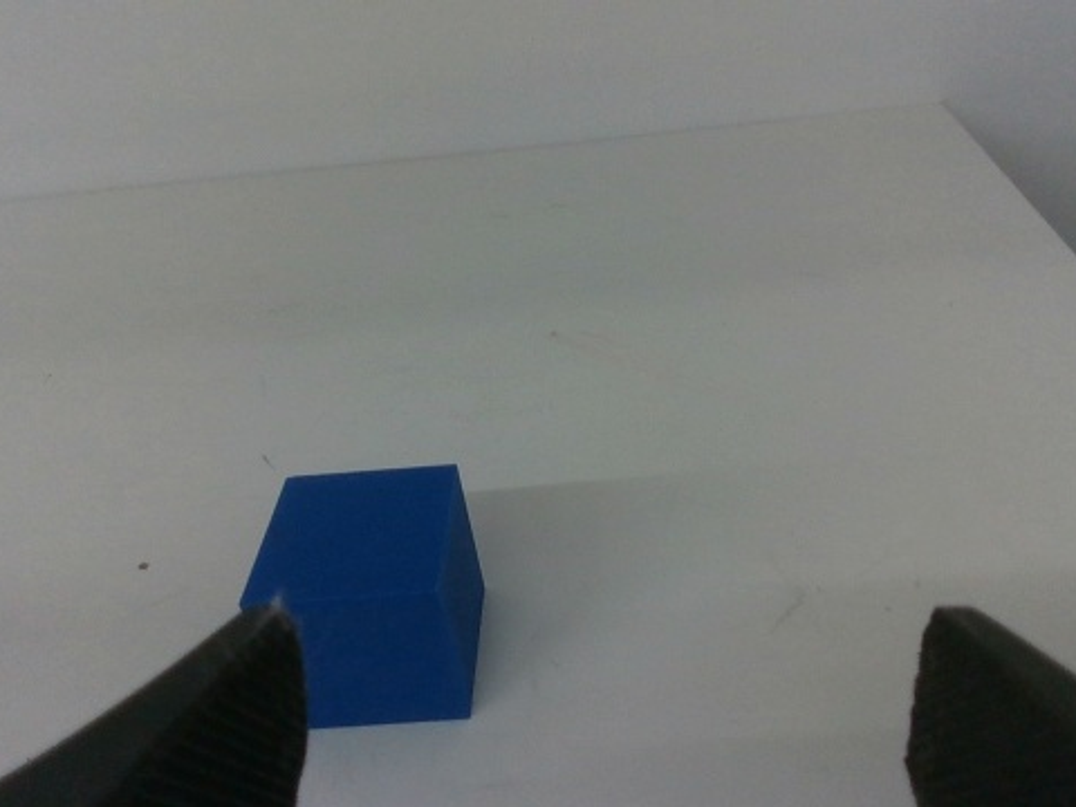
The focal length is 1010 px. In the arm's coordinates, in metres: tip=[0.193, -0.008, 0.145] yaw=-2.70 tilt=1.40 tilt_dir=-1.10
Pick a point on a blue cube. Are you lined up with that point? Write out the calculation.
Blue cube: at (373, 595)
Going straight down, the gripper lands: below the image
Offset right in the image ≈ -0.061 m
Offset up in the image ≈ 0.104 m
Image right, in the arm's axes = (cos(yaw), sin(yaw)) = (cos(-2.70), sin(-2.70)) = (-0.904, -0.427)
Image up, in the arm's axes = (-sin(yaw), cos(yaw)) = (0.427, -0.904)
Move = offset right · image right + offset up · image up = -0.061 · (-0.904, -0.427) + 0.104 · (0.427, -0.904) = (0.100, -0.068) m
Target = tip + move = (0.193, -0.008) + (0.100, -0.068) = (0.293, -0.076) m
Length of the move = √(0.100² + (-0.068)²) = 0.121 m
Lined up (within 0.02 m)? 0.121 ≥ 0.02, so no
